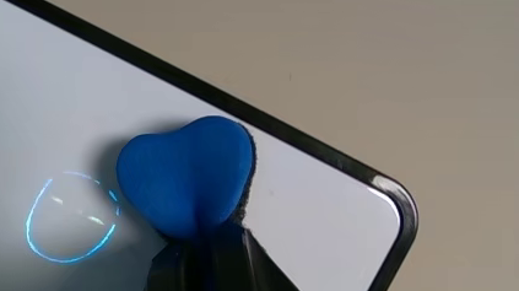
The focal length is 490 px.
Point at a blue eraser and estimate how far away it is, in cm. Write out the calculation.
Position in the image: (187, 177)
Edge pixels: (128, 200), (255, 164)
Span in pixels = sqrt((255 - 128)^2 + (200 - 164)^2) = 132 px
Physical span ≈ 3.7 cm
Depth = focal length * physical span / span in pixels = 490 * 3.7 / 132 = 13.7 cm
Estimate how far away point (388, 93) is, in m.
0.174
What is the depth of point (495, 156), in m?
0.177
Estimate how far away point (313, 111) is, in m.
0.173
